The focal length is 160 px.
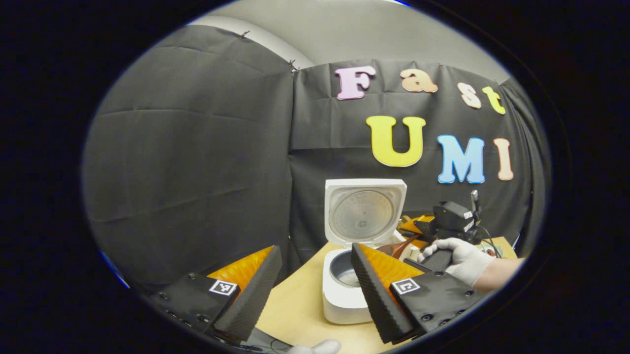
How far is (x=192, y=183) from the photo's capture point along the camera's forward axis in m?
0.543

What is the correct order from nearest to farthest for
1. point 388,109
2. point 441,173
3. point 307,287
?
point 307,287 < point 441,173 < point 388,109

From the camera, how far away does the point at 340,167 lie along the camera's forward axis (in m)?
0.975

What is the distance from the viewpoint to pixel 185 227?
19.10 inches

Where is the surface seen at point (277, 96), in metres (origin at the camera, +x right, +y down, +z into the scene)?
(-0.278, -0.695, 0.995)

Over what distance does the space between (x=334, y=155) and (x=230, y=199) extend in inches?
26.99

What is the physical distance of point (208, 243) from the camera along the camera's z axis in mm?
572

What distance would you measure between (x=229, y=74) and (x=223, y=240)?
1059 millimetres

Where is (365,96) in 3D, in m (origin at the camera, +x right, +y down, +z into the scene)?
(0.344, -0.636, 0.891)

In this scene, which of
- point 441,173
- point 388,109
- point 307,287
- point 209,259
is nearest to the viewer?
point 307,287

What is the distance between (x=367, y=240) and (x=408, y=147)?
656 millimetres

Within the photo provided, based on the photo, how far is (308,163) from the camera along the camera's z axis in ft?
3.459

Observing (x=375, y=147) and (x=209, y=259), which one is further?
(x=375, y=147)

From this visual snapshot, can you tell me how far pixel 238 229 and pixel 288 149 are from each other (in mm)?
709

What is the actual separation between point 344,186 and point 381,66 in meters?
1.152

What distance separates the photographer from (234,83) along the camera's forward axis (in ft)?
2.207

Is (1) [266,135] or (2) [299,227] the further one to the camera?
(2) [299,227]

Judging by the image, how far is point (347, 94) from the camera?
951mm

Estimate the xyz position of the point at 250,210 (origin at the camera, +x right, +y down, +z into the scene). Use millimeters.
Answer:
(-366, 203, 814)

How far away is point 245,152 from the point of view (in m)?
0.800

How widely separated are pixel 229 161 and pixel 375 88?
106.2cm

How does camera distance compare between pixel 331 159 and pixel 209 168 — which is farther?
pixel 331 159

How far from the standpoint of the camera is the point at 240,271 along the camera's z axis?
0.293 ft
